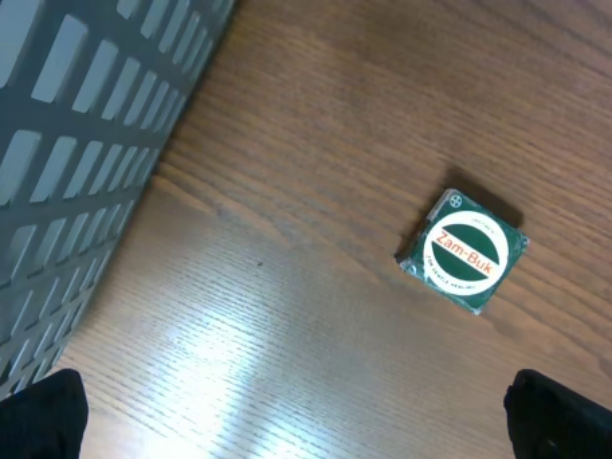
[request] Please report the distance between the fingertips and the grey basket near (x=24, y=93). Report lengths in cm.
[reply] 11.0 cm
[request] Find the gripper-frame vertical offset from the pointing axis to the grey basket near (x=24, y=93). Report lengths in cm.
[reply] 5.6 cm up
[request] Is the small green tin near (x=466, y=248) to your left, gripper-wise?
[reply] No
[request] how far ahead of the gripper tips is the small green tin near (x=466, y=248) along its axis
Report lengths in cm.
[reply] 18.7 cm
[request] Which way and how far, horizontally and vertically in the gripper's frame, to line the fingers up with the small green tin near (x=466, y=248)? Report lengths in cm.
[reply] 11.6 cm to the right and 5.8 cm down
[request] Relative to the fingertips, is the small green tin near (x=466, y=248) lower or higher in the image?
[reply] Higher
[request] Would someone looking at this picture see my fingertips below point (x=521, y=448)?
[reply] No
